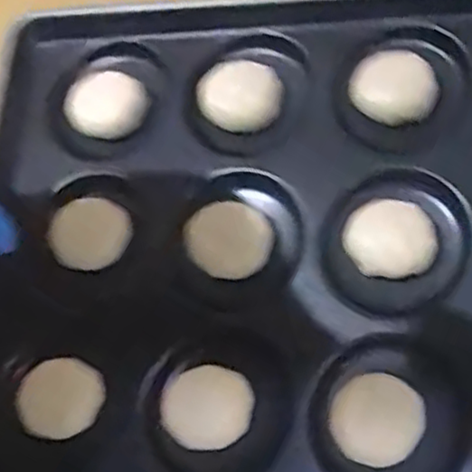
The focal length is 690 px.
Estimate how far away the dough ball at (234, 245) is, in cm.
49.3
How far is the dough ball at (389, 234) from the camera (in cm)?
47.4
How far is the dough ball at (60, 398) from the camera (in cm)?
49.2
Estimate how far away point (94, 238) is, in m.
0.519
